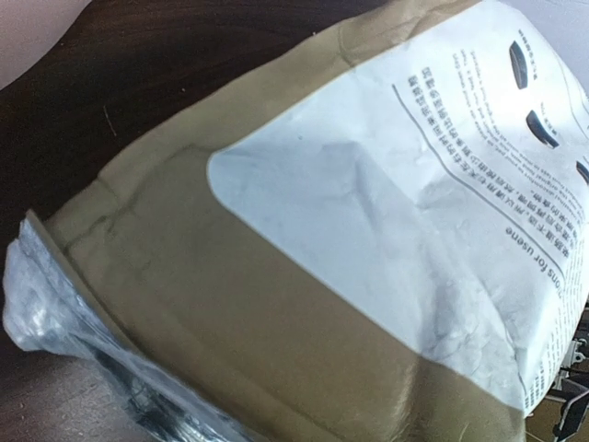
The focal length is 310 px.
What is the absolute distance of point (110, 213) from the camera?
0.432 feet

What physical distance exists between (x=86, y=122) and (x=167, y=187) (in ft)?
0.188

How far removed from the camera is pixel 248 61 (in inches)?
6.96

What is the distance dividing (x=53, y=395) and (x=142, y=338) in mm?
68

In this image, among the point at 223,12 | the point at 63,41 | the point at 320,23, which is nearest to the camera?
the point at 63,41

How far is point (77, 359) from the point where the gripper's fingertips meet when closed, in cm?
12.1

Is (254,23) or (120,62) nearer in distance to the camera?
(120,62)

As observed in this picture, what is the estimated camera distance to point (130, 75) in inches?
5.37

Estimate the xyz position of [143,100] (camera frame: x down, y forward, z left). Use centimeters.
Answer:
(-7.0, 14.2, 8.6)

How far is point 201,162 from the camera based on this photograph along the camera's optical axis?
16.1cm

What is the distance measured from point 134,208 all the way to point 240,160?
0.212 feet

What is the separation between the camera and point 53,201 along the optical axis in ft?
0.384

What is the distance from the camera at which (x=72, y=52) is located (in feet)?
0.379

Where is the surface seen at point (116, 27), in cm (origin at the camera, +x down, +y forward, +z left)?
(-11.5, 12.8, 10.6)

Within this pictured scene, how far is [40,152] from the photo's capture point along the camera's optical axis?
0.367 ft

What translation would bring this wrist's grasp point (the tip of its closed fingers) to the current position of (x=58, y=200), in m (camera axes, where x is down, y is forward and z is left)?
(-0.068, 0.025, 0.120)

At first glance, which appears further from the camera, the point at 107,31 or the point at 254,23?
the point at 254,23

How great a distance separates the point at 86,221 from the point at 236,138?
0.094 metres

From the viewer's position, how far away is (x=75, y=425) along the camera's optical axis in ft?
0.378

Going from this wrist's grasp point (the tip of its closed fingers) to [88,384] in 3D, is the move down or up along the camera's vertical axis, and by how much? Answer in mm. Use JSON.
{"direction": "down", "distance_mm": 28}

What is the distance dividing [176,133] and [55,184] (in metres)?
0.070

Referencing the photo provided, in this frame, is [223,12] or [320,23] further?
[320,23]

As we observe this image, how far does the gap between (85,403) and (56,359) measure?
1.15 inches

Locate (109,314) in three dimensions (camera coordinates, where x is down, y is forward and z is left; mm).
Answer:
(39, 122, 90)

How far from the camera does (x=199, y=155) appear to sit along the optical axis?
16.1cm

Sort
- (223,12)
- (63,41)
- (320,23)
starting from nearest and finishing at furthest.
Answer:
(63,41) < (223,12) < (320,23)
